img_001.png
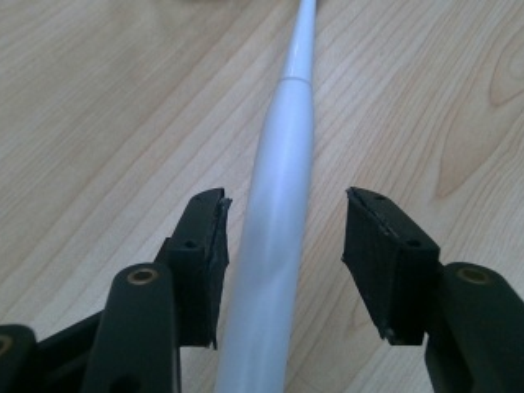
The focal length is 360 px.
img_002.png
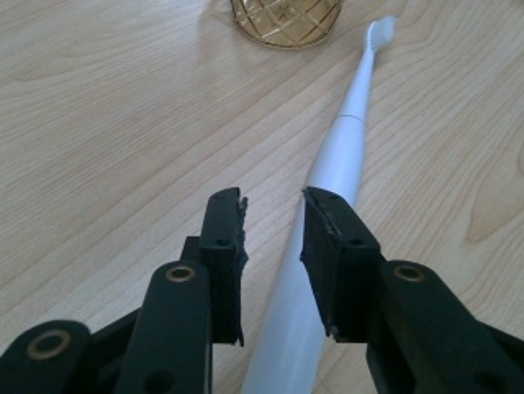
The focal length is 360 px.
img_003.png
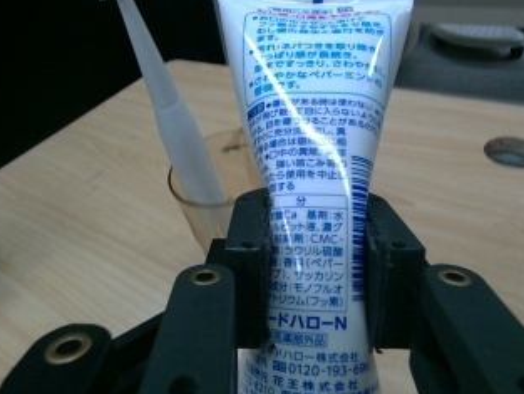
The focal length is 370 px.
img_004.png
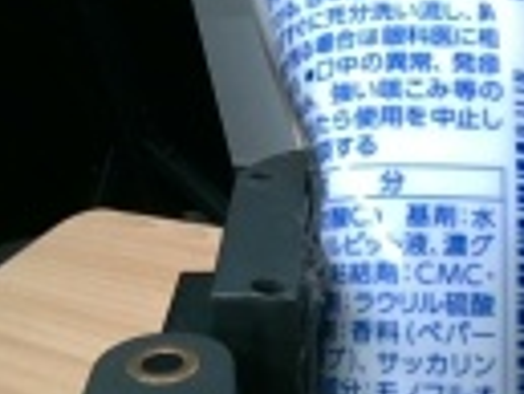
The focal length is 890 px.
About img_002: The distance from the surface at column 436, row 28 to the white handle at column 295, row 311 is 0.211 meters.
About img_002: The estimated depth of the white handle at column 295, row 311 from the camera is 0.150 meters.
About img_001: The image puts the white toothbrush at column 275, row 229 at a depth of 0.142 meters.
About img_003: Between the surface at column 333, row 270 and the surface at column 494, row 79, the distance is 1.704 meters.
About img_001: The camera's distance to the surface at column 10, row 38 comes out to 0.176 meters.
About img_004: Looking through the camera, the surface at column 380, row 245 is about 0.086 meters away.
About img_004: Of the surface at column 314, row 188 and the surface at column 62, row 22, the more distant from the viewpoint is the surface at column 62, row 22.
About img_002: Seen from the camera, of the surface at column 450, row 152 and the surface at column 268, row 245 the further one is the surface at column 450, row 152.
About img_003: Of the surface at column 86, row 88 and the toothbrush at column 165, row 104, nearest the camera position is the toothbrush at column 165, row 104.
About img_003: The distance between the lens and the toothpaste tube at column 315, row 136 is 0.089 meters.
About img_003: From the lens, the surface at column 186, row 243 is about 0.328 meters away.
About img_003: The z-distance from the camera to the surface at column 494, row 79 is 1.426 meters.
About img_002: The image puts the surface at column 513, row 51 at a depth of 0.241 meters.
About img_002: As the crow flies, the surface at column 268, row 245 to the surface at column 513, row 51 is 0.210 meters.
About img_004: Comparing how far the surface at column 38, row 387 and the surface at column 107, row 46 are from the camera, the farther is the surface at column 107, row 46.
